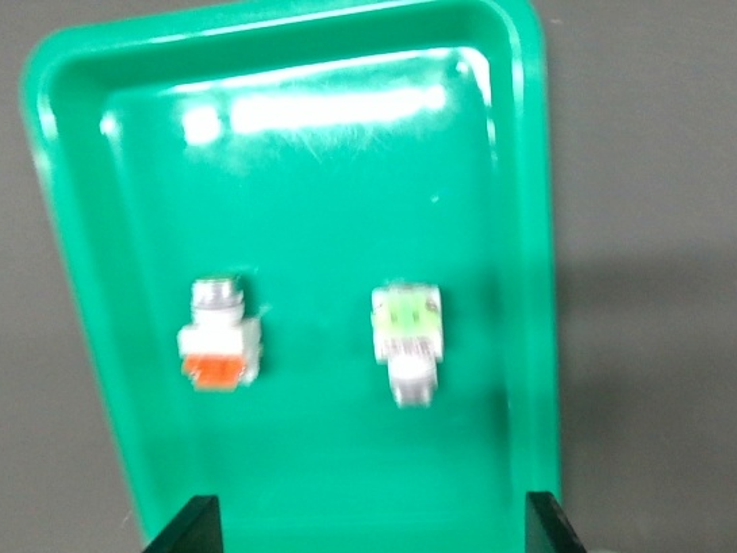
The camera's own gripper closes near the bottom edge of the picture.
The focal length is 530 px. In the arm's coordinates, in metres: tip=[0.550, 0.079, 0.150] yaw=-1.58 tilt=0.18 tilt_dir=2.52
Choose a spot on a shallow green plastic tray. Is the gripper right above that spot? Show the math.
Shallow green plastic tray: pixel (92, 326)
Where the gripper would land: (415, 384)
Error right in the picture: about -0.183 m
Error up in the picture: about 0.035 m
Picture right, in the arm's axes = (cos(yaw), sin(yaw)) = (cos(-1.58), sin(-1.58)) = (-0.009, -1.000)
Picture up, in the arm's axes = (-sin(yaw), cos(yaw)) = (1.000, -0.009)
Move = error right * picture right + error up * picture up = -0.183 * (-0.009, -1.000) + 0.035 * (1.000, -0.009) = (0.037, 0.183) m
Target = tip + move = (0.550, 0.079) + (0.037, 0.183) = (0.587, 0.262) m
Distance to move = sqrt(0.037^2 + 0.183^2) = 0.187 m
Lined up (within 0.02 m)? 0.187 >= 0.02, so no
